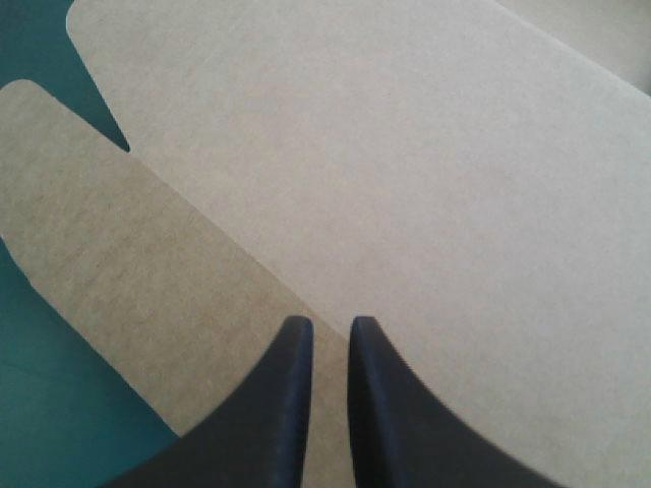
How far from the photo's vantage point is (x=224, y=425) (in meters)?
0.074

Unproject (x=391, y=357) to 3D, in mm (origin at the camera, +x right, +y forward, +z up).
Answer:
(13, 97, -26)

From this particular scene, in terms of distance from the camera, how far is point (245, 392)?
0.084 metres

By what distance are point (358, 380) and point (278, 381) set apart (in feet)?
0.060

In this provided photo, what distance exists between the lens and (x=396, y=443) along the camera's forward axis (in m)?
0.070

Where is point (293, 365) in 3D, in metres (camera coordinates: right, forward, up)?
(-0.006, 0.093, -0.027)

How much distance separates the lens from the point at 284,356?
96mm

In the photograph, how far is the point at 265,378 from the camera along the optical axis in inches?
3.47

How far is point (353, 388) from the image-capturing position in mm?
104

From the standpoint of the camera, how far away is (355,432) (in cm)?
10.3

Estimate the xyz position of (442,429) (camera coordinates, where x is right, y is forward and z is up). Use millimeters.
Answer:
(17, 74, -31)

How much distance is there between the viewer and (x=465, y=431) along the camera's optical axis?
0.074 meters

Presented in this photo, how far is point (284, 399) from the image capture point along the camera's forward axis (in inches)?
3.24

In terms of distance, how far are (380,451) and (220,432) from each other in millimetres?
23

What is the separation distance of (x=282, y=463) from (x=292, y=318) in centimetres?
5.1
